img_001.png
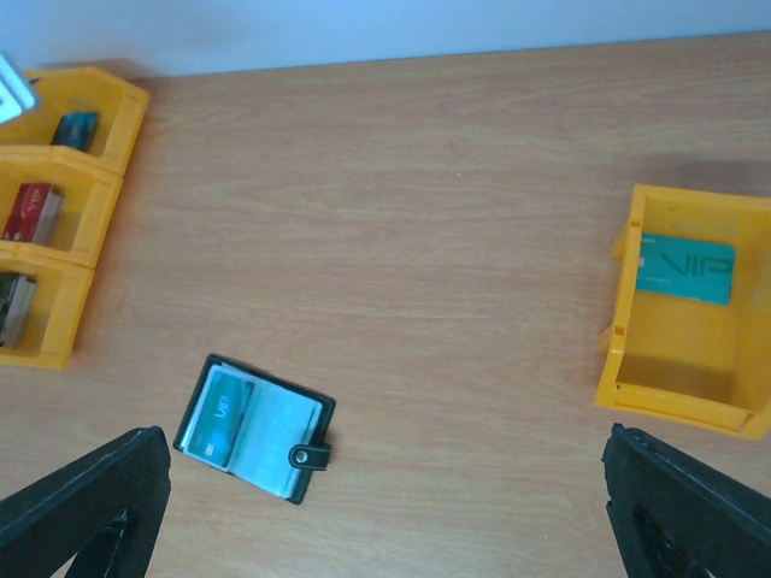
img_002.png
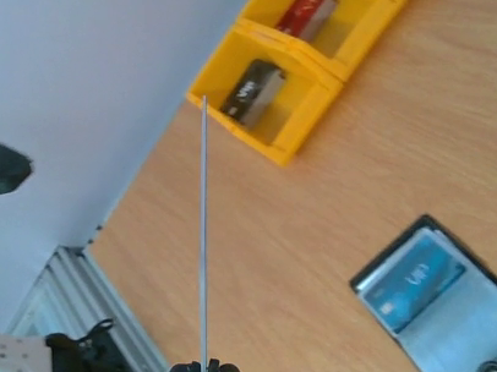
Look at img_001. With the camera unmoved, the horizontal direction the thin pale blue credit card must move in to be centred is left.
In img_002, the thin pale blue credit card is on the right.
